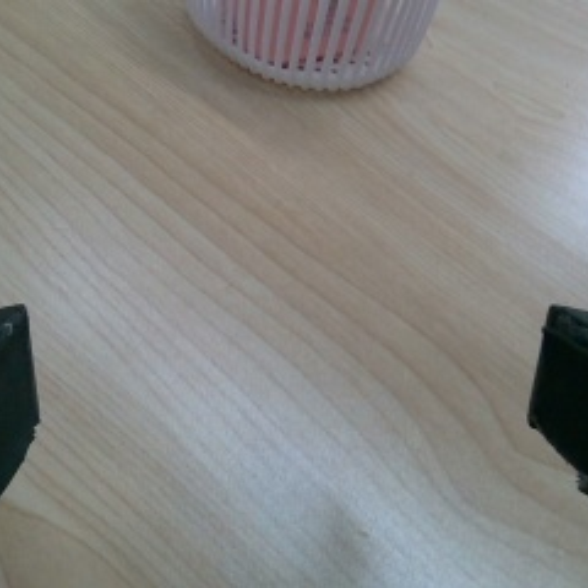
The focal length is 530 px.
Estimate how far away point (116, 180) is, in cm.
21.4
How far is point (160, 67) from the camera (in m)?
0.254
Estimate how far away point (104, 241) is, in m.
0.198
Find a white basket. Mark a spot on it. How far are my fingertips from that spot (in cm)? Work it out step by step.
Where the fingertips would meet: at (276, 324), depth ≈ 11.2 cm
White basket: at (358, 37), depth ≈ 22.1 cm
Ahead = object depth - fingertip depth = 22.1 - 11.2 = 10.9 cm
Right of the fingertips ≈ 4.3 cm
Down from the fingertips ≈ -11.3 cm
Straight-line distance = √(ahead² + right² + down²) = √(10.9² + 4.3² + (-11.3)²) = 16.3 cm
